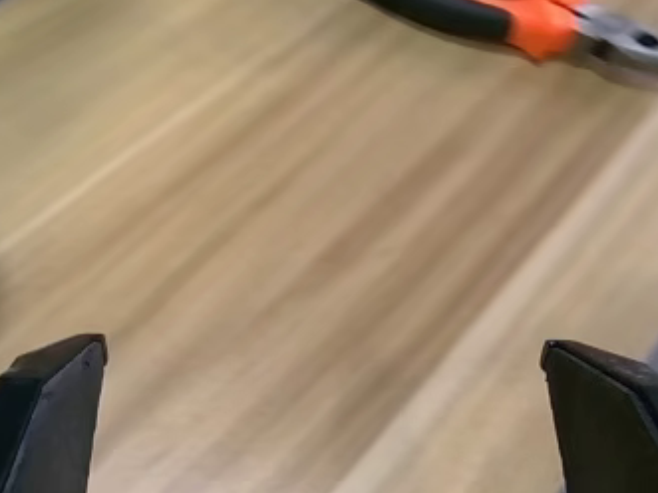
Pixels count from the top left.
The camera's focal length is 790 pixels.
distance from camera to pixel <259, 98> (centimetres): 31
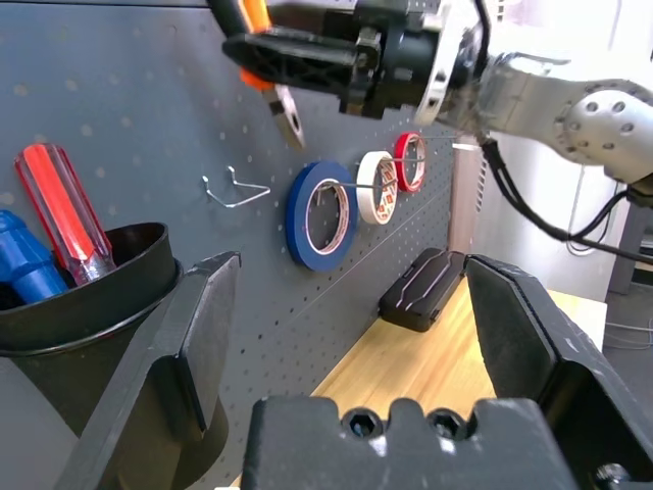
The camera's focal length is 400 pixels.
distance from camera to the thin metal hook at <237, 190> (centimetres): 33
